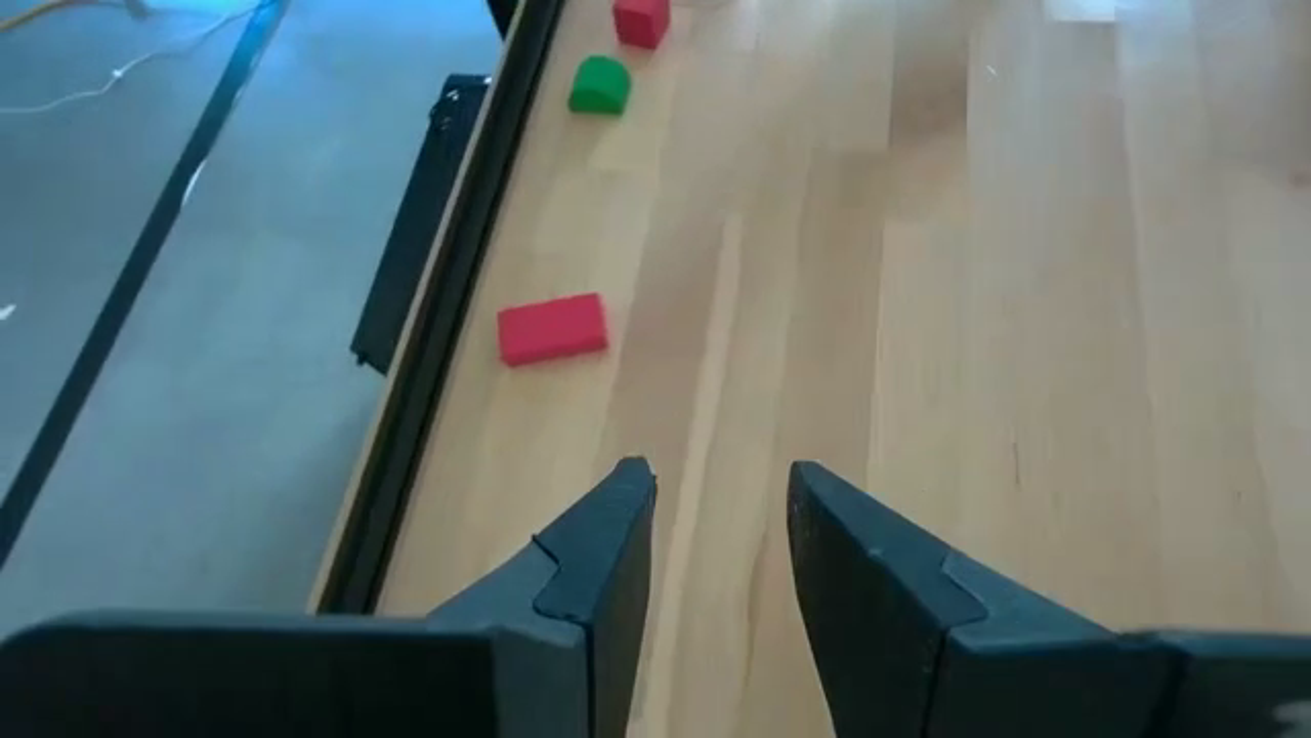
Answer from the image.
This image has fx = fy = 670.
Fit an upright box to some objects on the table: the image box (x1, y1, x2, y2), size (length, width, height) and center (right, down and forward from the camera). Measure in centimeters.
- green block: [569, 55, 631, 115]; [3.8, 3.0, 2.1]; [-3.7, -19.1, 45.3] cm

